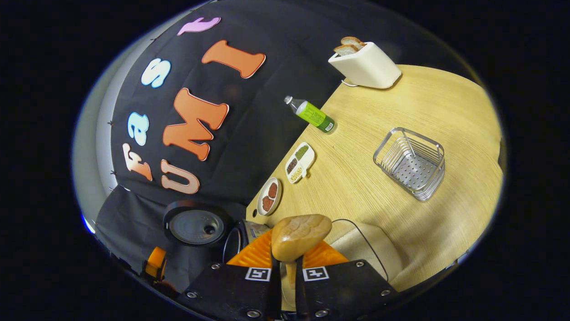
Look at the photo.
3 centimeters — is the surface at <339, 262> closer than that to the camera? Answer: no
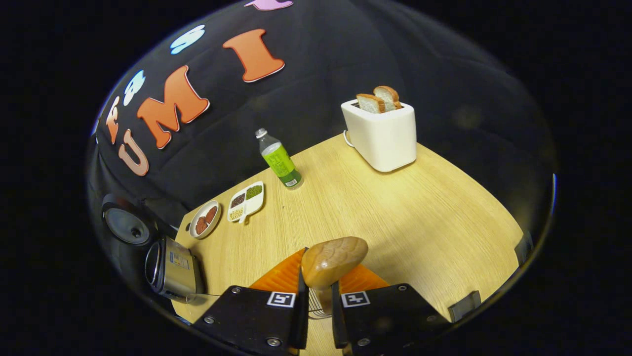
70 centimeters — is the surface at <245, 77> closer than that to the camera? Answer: yes
